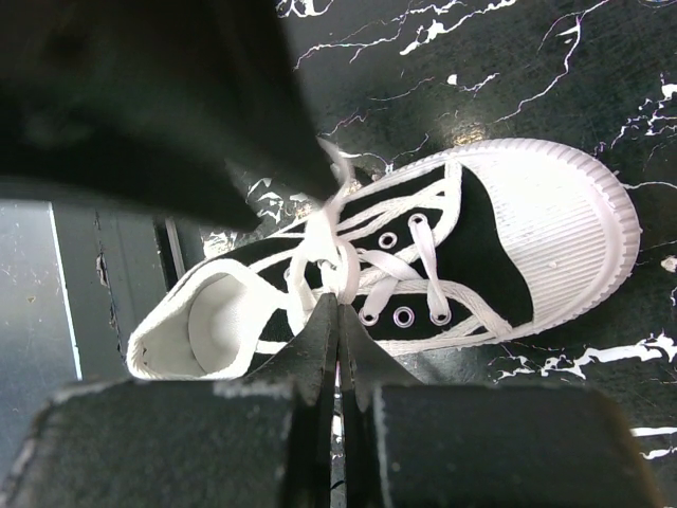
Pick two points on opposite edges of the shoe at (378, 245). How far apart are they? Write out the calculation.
Real size ≈ 20.2 cm
Edge pixels: (188, 272), (634, 211)
Size in the image = √((634 - 188)² + (272 - 211)²) = 450 px
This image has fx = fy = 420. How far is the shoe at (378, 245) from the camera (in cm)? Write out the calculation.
Distance = focal length × real size / size in the image = 420 × 20.2 / 450 = 18.9 cm
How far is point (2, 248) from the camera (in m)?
0.416
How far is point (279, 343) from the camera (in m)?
0.177
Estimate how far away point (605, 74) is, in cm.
19.0
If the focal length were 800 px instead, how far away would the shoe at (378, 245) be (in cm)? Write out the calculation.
Distance = focal length × real size / size in the image = 800 × 20.2 / 450 = 35.9 cm
